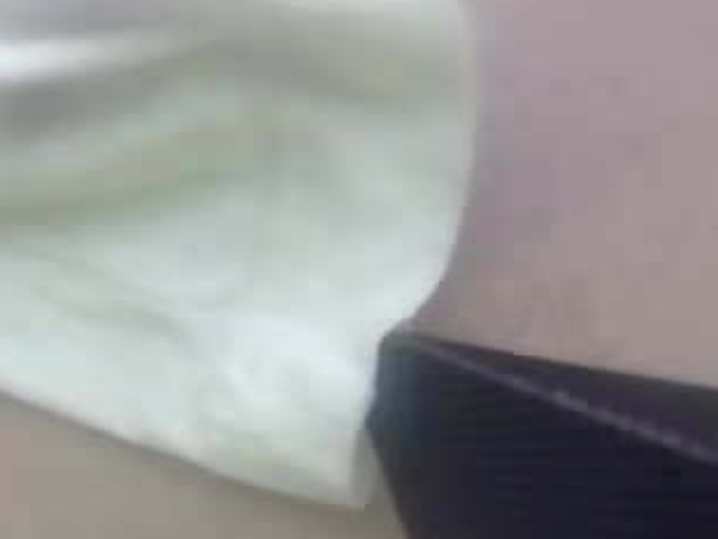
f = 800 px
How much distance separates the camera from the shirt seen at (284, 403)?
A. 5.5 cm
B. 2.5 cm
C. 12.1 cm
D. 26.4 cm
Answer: C.
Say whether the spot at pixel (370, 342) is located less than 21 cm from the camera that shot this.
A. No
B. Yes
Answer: B.
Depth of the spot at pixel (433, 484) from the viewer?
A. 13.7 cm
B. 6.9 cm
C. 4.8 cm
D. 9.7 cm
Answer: D.
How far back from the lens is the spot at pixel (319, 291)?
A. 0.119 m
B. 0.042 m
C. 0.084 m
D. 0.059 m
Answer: A.
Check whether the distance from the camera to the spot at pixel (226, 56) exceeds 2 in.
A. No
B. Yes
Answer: B.
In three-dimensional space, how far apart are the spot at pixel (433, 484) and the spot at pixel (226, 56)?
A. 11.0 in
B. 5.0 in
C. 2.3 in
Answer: C.
